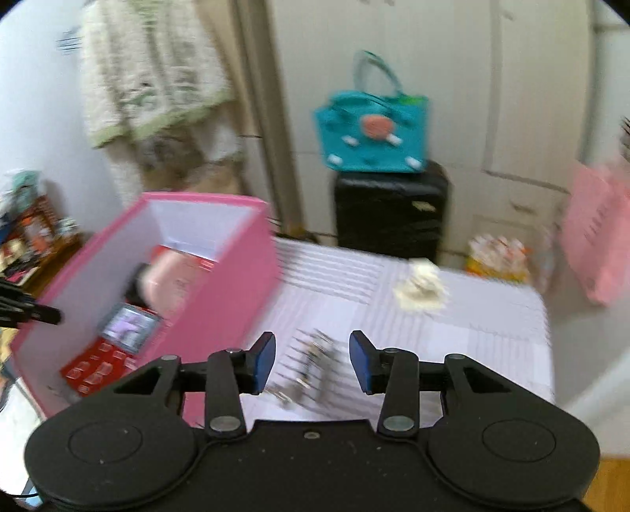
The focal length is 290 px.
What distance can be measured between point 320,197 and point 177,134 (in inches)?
31.32

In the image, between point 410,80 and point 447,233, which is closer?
point 410,80

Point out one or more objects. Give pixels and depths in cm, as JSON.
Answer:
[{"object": "black suitcase", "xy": [389, 212], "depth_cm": 83.4}, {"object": "teal bag", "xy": [374, 133], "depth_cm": 70.4}]

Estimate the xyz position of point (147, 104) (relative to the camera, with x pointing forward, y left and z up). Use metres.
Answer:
(0.754, 0.549, 0.567)

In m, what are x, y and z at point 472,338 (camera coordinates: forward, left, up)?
(0.277, -0.174, -0.071)

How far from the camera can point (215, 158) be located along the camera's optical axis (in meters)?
1.189

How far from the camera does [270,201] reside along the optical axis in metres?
1.396

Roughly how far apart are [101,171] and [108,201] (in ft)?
0.584

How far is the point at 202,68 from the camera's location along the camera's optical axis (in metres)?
0.843

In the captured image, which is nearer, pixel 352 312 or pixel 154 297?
pixel 154 297

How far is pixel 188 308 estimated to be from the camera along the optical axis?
0.686 ft

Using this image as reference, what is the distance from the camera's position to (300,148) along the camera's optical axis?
40.58 inches

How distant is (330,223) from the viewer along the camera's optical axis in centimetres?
124.5

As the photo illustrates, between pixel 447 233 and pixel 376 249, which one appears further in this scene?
pixel 447 233

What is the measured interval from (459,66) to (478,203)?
0.498 metres

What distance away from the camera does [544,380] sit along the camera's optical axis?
221 mm

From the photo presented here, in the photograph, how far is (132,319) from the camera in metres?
0.320

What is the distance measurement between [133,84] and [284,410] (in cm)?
103.0
